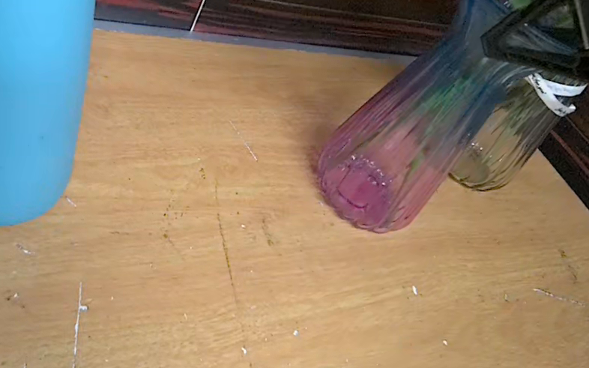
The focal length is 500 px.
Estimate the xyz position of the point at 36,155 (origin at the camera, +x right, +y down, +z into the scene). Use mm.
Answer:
(-158, -16, 285)

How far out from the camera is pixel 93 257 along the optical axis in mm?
341

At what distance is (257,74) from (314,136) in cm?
9.2

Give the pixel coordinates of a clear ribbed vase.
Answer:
(498, 145)

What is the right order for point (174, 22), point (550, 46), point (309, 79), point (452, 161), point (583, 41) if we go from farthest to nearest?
point (309, 79), point (174, 22), point (452, 161), point (550, 46), point (583, 41)

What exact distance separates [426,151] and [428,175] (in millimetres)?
25

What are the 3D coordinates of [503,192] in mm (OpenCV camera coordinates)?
(237, 5, 654)

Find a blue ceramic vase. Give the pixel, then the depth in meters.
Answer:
(7, 28), 0.220 meters

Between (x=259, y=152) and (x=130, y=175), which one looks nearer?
(x=130, y=175)

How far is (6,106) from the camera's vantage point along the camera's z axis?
25.0 centimetres

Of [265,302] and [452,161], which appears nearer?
[265,302]

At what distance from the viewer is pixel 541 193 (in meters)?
0.69

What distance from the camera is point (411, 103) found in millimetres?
422

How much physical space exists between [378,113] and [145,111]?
0.20 metres

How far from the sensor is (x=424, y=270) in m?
0.51

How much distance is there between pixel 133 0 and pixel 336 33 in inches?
11.14

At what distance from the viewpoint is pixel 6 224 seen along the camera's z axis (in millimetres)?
316

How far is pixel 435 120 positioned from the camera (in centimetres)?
42.0

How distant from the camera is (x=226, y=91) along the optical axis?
517mm
